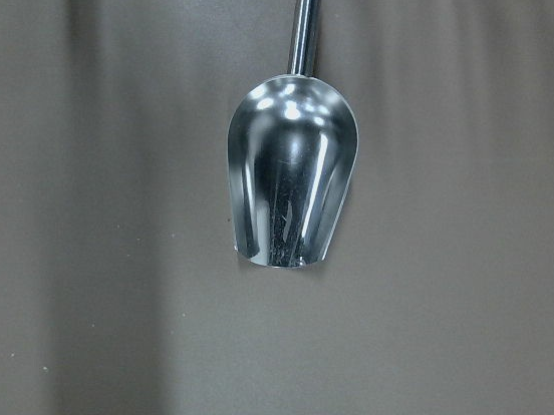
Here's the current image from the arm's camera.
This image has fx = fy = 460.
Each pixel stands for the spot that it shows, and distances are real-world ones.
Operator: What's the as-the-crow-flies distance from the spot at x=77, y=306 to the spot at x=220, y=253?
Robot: 4.6in
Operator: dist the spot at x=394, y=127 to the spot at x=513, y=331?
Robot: 7.7in
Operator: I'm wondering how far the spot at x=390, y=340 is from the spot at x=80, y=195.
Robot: 10.8in
